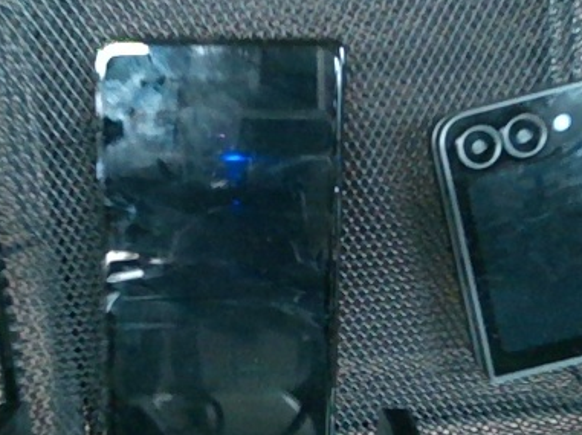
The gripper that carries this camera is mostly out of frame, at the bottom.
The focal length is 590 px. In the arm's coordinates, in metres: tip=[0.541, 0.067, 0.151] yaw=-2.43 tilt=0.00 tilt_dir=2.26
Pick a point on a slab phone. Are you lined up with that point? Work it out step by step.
Slab phone: at (219, 295)
Going straight down, the gripper lands at: (212, 398)
Offset right in the picture ≈ 0.003 m
Offset up in the picture ≈ 0.033 m
Picture right, in the arm's axes = (cos(yaw), sin(yaw)) = (cos(-2.43), sin(-2.43)) = (-0.757, -0.653)
Picture up, in the arm's axes = (-sin(yaw), cos(yaw)) = (0.653, -0.757)
Move = offset right × picture right + offset up × picture up = 0.003 × (-0.757, -0.653) + 0.033 × (0.653, -0.757) = (0.019, -0.027) m
Target = tip + move = (0.541, 0.067) + (0.019, -0.027) = (0.560, 0.040) m
Distance to move = √(0.019² + (-0.027)²) = 0.033 m
Lined up (within 0.02 m)? 0.033 ≥ 0.02, so no
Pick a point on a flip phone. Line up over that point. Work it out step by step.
Flip phone: at (581, 238)
Going straight down, the gripper lands at: (212, 398)
Offset right in the picture ≈ 0.110 m
Offset up in the picture ≈ 0.048 m
Picture right, in the arm's axes = (cos(yaw), sin(yaw)) = (cos(-2.43), sin(-2.43)) = (-0.757, -0.653)
Picture up, in the arm's axes = (-sin(yaw), cos(yaw)) = (0.653, -0.757)
Move = offset right × picture right + offset up × picture up = 0.110 × (-0.757, -0.653) + 0.048 × (0.653, -0.757) = (-0.052, -0.108) m
Target = tip + move = (0.541, 0.067) + (-0.052, -0.108) = (0.489, -0.041) m
Distance to move = √((-0.052)² + (-0.108)²) = 0.120 m
Already lined up (within 0.02 m)? 0.120 ≥ 0.02, so no
